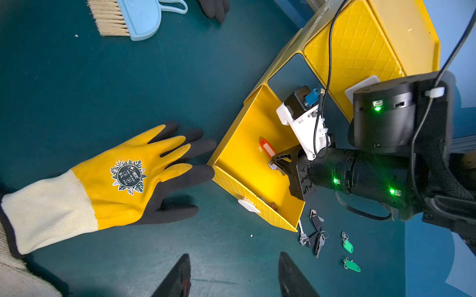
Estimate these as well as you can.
distance from fingertips to the red-orange plastic tag located at <266, 149>? A rough figure will do. Say it as you would aloud.
Twenty-six centimetres.
if the hand moves 42 centimetres straight ahead, does it still fall short of the pulled-out yellow plastic drawer located at <231, 154>
Answer yes or no.
No.
Does the hand's line of travel pass the pulled-out yellow plastic drawer located at <231, 154> at a distance of 2 centimetres or less? Answer yes or no.
No.
